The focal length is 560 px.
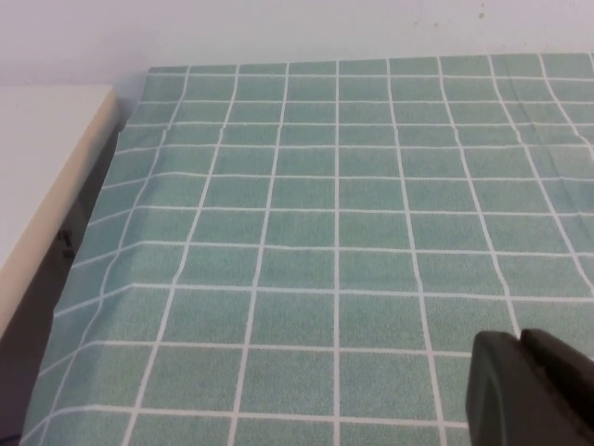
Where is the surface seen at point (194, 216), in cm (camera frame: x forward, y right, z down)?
(38.4, -7.1, -0.8)

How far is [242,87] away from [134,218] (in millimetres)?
196

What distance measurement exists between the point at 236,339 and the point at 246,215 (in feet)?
0.355

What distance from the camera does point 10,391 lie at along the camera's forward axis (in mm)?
441

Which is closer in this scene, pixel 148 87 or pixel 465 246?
pixel 465 246

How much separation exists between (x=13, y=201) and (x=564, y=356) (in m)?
0.397

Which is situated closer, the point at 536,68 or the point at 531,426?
the point at 531,426

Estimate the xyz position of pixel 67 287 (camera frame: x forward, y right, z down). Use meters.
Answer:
(0.350, -0.143, 0.036)

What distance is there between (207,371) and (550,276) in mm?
206

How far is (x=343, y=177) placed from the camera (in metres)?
0.417

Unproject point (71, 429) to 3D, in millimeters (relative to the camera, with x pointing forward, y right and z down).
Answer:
(264, -106, 93)

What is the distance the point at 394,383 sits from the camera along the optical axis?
10.96 inches

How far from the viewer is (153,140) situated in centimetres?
46.8

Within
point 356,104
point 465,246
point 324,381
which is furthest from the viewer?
point 356,104

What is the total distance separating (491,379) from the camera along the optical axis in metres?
0.100

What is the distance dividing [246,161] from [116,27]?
212mm

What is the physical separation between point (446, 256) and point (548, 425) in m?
0.277

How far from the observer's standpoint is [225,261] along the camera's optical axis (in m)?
0.348

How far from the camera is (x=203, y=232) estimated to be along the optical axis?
0.370 m

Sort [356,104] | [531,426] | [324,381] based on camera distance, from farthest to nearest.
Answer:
1. [356,104]
2. [324,381]
3. [531,426]

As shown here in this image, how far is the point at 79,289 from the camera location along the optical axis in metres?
0.345

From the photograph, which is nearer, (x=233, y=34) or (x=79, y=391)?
(x=79, y=391)

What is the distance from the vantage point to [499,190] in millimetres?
403
